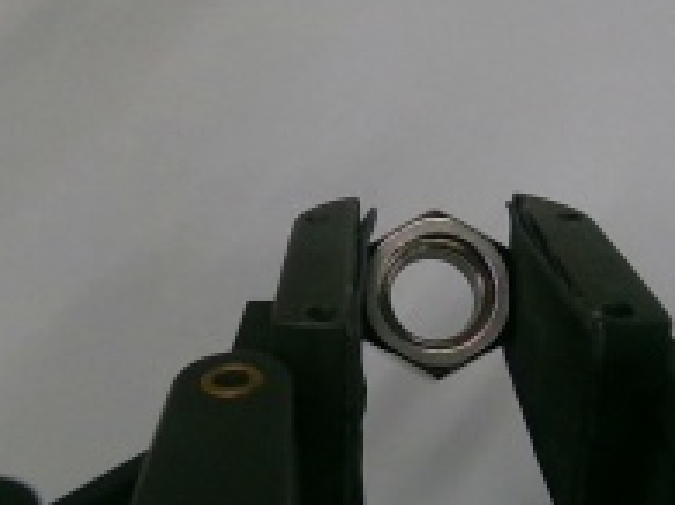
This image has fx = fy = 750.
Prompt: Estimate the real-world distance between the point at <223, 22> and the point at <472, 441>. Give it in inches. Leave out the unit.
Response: 4.3

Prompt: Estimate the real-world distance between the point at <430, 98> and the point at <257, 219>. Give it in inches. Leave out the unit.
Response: 1.8

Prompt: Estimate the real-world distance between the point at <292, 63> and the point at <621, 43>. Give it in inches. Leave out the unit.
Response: 3.0

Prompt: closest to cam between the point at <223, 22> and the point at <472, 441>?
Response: point at <472, 441>

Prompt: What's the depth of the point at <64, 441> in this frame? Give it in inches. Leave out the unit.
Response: 5.9

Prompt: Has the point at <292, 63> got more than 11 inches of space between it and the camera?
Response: Nope

